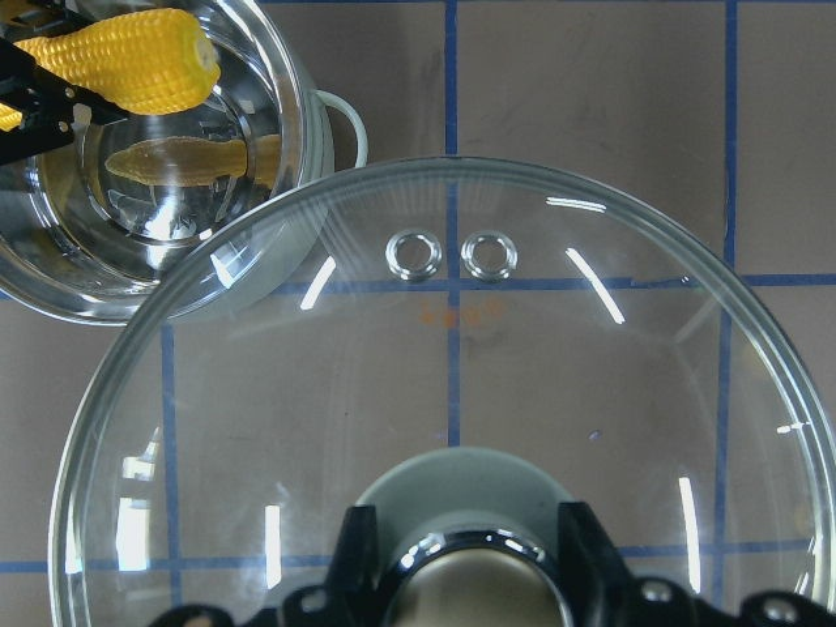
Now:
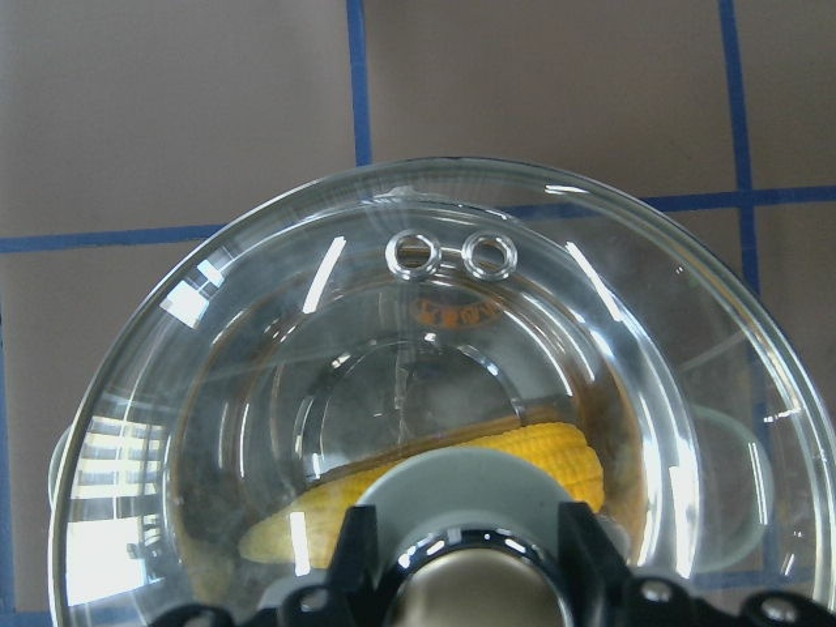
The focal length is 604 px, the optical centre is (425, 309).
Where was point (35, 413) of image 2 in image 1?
out of view
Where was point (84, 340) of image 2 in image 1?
out of view
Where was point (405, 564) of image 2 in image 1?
moved
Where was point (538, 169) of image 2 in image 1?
out of view
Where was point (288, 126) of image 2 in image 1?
out of view
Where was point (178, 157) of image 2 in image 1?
out of view
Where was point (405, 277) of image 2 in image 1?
out of view
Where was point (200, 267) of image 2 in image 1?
out of view
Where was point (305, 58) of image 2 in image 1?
out of view
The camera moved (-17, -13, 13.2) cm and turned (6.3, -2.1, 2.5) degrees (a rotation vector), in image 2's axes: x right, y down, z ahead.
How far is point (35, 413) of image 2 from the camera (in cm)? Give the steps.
Same point in image 1: out of view, so can't triangulate
Depth ~ 38.1 cm
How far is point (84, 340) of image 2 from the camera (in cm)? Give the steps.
Same point in image 1: out of view, so can't triangulate
Depth ~ 38.2 cm
